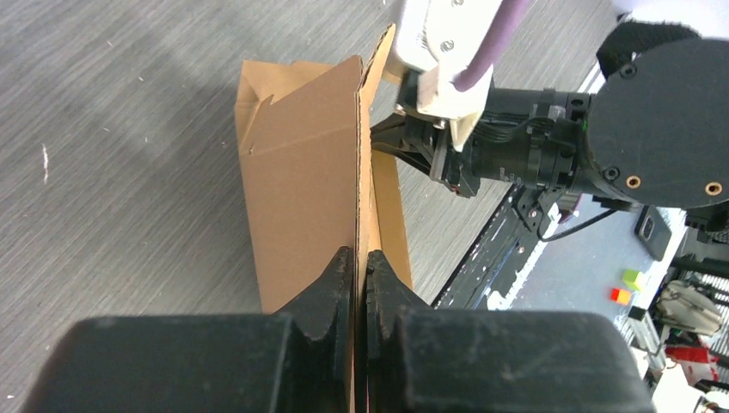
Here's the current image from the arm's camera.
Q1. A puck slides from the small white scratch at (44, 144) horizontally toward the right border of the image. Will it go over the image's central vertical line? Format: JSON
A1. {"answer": "yes"}

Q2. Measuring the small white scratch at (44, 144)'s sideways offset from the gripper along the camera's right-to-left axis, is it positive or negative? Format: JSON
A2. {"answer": "positive"}

